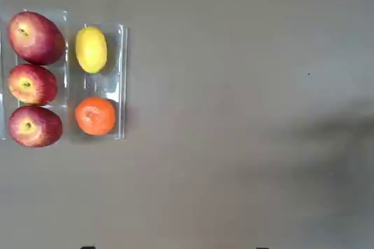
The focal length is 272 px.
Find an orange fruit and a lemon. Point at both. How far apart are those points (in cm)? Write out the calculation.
Orange fruit: pixel (96, 115), depth ≈ 50.8 cm
Lemon: pixel (92, 50), depth ≈ 48.5 cm
Offset across the image ≈ 11.5 cm
Depth offset = 50.8 - 48.5 = 2.3 cm
Distance = √(offset across the image² + depth offset²) = √(11.5² + 2.3²) = 11.7 cm
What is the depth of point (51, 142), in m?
0.483
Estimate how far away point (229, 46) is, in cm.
54.5
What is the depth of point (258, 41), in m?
0.541
